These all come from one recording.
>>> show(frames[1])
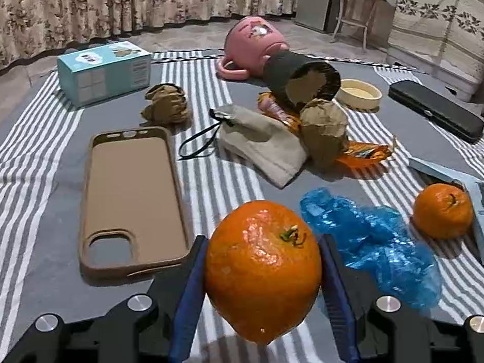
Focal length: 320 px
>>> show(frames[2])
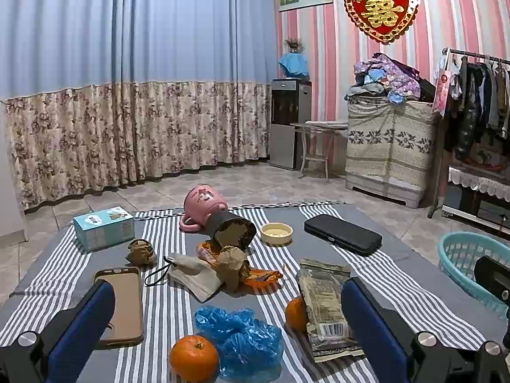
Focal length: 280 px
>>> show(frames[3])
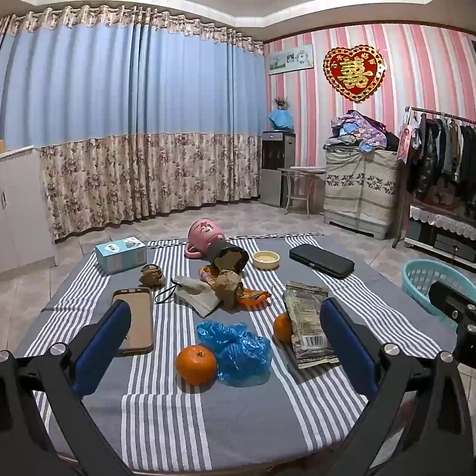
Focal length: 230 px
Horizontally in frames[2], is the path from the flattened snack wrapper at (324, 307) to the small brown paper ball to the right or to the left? Left
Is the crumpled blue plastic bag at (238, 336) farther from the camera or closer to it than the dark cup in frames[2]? Closer
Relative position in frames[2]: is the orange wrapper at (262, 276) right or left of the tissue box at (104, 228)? Right
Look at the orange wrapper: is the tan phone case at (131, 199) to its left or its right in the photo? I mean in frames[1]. Left
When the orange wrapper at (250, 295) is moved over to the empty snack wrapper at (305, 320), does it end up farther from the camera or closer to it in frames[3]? Closer
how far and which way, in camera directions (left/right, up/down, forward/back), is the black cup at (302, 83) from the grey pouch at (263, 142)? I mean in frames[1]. 44 mm to the right, 71 mm up, 66 mm forward
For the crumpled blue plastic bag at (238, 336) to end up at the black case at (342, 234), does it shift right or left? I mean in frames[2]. Right
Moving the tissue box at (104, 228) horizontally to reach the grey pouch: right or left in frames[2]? Right
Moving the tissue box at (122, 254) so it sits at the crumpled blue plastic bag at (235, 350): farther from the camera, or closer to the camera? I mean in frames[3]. Closer
